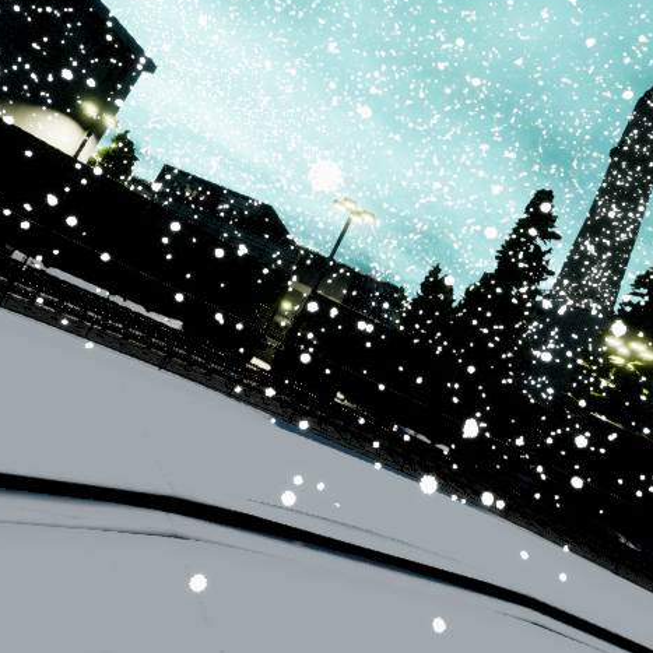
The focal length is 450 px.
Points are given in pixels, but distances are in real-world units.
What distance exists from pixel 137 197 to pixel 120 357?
711 cm

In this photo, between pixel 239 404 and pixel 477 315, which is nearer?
pixel 239 404

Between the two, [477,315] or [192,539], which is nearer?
[192,539]

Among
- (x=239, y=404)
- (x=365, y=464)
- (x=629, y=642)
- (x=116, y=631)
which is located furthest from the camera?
(x=239, y=404)

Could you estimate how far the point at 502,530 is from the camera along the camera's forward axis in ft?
40.3

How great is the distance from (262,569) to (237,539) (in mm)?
485

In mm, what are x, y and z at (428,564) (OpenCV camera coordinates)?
(1623, 3653, 7138)

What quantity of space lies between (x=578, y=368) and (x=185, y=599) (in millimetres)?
27397

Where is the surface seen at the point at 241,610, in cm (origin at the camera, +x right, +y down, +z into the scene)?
(-77, 265, 454)

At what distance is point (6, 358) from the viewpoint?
7.47 m

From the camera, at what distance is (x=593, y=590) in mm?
10476

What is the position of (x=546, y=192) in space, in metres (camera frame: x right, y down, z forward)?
(15.96, -9.76, 30.45)

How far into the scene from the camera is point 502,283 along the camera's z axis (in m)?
30.5

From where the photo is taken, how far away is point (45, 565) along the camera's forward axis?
13.1 feet

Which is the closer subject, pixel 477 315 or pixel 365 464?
pixel 365 464

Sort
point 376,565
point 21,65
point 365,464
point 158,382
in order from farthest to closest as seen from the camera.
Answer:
point 21,65 > point 365,464 > point 158,382 > point 376,565

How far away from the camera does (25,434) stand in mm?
5373

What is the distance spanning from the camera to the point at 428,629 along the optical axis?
5808 mm

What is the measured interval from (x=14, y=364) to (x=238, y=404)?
21.2 ft

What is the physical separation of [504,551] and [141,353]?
34.8 ft

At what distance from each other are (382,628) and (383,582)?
103 cm

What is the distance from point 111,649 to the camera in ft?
11.5

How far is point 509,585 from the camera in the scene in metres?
7.92
